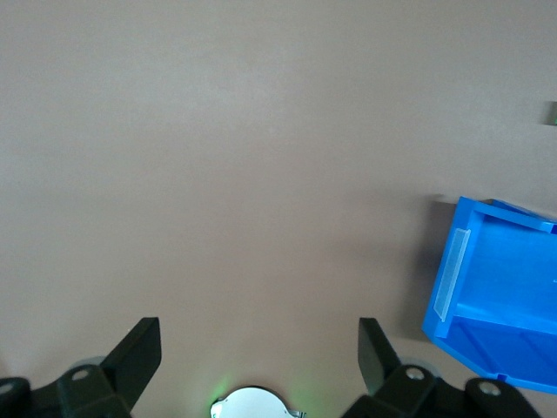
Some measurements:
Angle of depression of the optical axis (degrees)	76 degrees
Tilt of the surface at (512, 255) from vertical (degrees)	89 degrees
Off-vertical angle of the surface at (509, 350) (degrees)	3 degrees
